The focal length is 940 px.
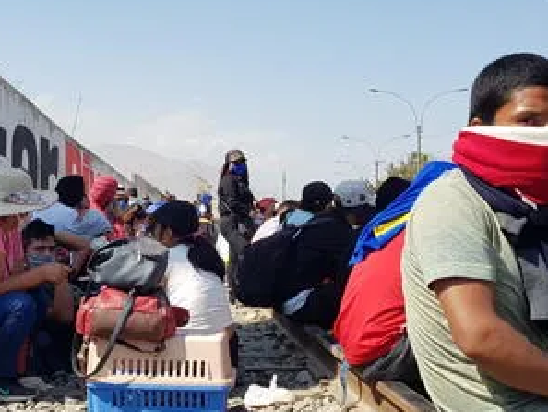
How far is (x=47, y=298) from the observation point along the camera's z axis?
656 centimetres

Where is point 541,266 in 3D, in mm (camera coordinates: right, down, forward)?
(728, 165, 2603)

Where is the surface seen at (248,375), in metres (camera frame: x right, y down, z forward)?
(-0.19, 1.25, 6.98)

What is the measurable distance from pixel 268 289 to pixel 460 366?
18.0 feet

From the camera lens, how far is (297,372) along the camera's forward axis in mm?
7132

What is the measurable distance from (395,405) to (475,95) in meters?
2.26

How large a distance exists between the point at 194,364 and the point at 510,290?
2730 mm

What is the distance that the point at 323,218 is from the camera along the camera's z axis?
7.73m

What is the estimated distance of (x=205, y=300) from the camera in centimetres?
517

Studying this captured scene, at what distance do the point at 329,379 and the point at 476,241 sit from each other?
428cm

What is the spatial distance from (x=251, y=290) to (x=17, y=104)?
501 inches

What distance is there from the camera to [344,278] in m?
7.12

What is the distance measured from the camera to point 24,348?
614 cm

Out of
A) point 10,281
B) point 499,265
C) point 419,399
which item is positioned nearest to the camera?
point 499,265

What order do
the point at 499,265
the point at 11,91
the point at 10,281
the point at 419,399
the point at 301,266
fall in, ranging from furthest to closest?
1. the point at 11,91
2. the point at 301,266
3. the point at 10,281
4. the point at 419,399
5. the point at 499,265

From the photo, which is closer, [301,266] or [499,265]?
[499,265]

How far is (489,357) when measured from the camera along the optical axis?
2.44 metres

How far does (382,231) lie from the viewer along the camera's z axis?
4643 millimetres

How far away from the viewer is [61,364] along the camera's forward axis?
6.85 m

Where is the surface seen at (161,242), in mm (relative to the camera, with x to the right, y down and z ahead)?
(-655, 215, 5451)

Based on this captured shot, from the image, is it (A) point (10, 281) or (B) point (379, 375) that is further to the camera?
(A) point (10, 281)

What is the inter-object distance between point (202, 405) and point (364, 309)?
1028mm

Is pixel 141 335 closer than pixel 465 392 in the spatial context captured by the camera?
No
